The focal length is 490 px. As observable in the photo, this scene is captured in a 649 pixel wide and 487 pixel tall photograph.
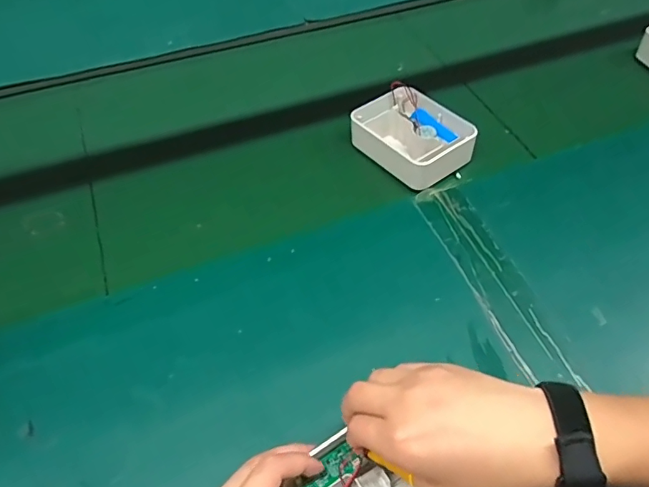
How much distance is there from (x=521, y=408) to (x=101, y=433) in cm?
32.9

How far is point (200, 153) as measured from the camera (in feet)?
2.02

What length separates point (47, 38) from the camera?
865 mm

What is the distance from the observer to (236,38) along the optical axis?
30.42 inches

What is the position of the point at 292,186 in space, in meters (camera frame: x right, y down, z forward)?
(-0.035, -0.062, 0.562)

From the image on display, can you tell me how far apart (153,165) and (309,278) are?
26.1cm

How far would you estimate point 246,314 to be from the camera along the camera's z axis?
1.506 feet

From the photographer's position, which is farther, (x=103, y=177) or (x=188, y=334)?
(x=103, y=177)

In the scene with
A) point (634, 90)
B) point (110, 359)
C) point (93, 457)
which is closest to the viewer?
point (93, 457)

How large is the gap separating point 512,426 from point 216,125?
1.713 ft

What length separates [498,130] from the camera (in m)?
0.62

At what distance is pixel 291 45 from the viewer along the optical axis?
2.482ft

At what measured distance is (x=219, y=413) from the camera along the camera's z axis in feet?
1.33

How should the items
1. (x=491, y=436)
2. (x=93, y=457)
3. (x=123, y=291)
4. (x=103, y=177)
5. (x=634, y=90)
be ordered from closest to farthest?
1. (x=491, y=436)
2. (x=93, y=457)
3. (x=123, y=291)
4. (x=103, y=177)
5. (x=634, y=90)

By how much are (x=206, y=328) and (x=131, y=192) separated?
214 mm

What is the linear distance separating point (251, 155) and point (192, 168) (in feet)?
0.23

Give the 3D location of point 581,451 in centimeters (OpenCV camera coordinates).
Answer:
(14.0, 11.3, 25.4)

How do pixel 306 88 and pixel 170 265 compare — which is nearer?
pixel 170 265

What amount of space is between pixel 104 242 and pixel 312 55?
0.40 metres

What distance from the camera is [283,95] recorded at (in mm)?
676

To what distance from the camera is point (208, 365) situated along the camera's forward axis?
43.3 cm

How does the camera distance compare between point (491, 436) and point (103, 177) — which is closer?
point (491, 436)

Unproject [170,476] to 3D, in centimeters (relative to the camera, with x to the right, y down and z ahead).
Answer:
(-11.8, 18.1, 37.9)
